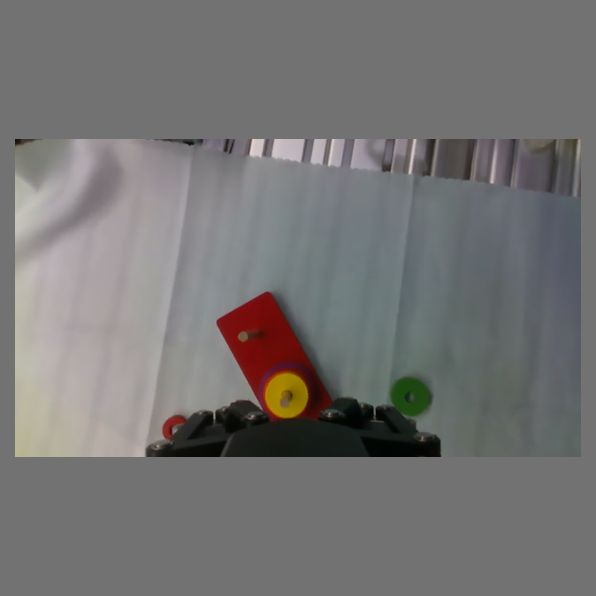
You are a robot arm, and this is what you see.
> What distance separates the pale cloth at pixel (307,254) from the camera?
Around 387 millimetres.
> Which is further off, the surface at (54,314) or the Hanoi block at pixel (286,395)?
The surface at (54,314).
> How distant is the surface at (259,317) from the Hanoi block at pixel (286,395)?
Around 80 millimetres.
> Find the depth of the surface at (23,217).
Around 398 millimetres.
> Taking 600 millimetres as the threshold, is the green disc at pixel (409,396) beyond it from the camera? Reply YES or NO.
NO.
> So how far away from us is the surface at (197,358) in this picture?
Around 381 millimetres.
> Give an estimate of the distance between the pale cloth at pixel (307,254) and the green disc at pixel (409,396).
Around 164 millimetres.
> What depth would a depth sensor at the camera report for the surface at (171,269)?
Around 391 millimetres.
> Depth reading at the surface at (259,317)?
Around 370 millimetres.
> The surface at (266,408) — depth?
Around 353 millimetres.
